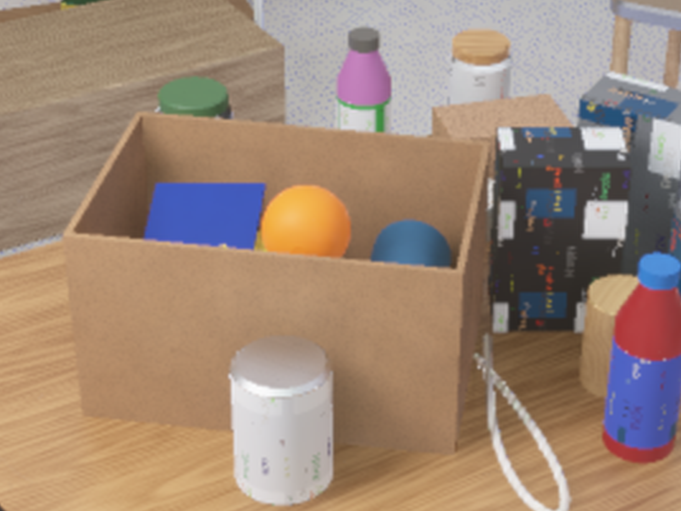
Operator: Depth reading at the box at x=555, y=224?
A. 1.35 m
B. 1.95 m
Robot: A
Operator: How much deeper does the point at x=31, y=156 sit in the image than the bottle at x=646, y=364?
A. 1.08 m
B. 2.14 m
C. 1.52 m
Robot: C
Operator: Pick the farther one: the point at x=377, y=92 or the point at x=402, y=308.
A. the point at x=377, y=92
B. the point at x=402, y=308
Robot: A
